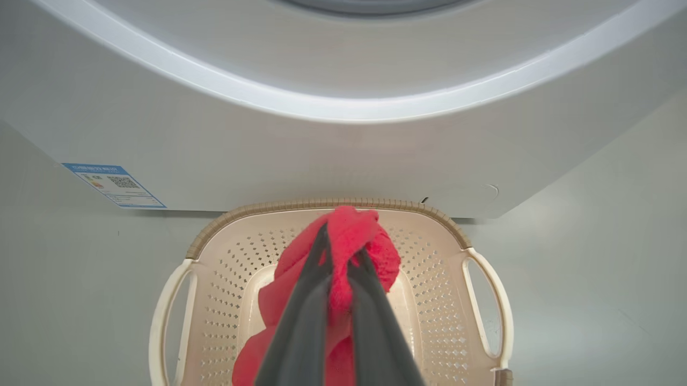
<question>How much is the distance from the basket at [322, 203] to the blue sticker at [116, 184], in centimeters? Use a full sentence.</question>
<answer>Going straight from the basket at [322, 203] to the blue sticker at [116, 184] covers 26 cm.</answer>
<question>The spot at [363, 45] — depth, in centimeters? Use a full sentence.</question>
<answer>As far as I can tell, the spot at [363, 45] is 19 cm from the camera.</answer>
<question>Let me check the distance from the spot at [363, 45] to the spot at [626, 334]. In centimeters, please. Use a full sentence.</question>
<answer>The spot at [363, 45] and the spot at [626, 334] sit about 57 cm from each other.</answer>
